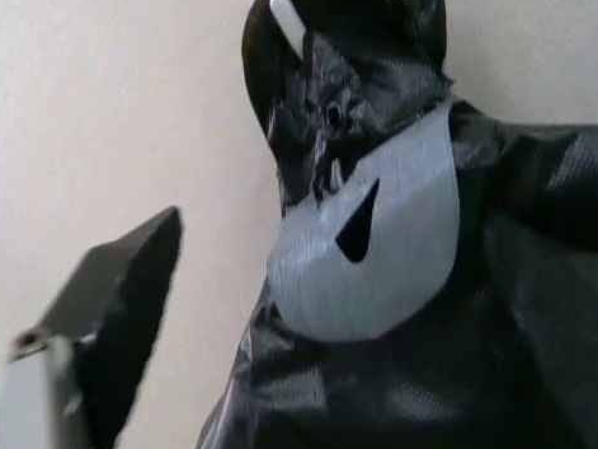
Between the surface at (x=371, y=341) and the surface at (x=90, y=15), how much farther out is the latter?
In this image, the surface at (x=90, y=15) is behind the surface at (x=371, y=341) by roughly 9.4 cm.
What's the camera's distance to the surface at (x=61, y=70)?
The depth at the surface at (x=61, y=70) is 24.7 cm.
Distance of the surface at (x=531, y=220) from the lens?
The range from the camera to the surface at (x=531, y=220) is 11.5 cm.
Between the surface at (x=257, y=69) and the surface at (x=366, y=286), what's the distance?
The actual distance between the surface at (x=257, y=69) and the surface at (x=366, y=286) is close to 7.5 cm.
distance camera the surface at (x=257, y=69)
The camera sees the surface at (x=257, y=69) at a depth of 15.4 cm.
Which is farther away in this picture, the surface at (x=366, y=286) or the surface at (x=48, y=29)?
Depth comparison of the surface at (x=366, y=286) and the surface at (x=48, y=29): the farther is the surface at (x=48, y=29).
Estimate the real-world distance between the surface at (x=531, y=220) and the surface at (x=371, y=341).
The straight-line distance between the surface at (x=531, y=220) and the surface at (x=371, y=341) is 5.4 cm.
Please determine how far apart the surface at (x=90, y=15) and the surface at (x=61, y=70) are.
The estimated distance from the surface at (x=61, y=70) to the surface at (x=90, y=15) is 3.9 cm.
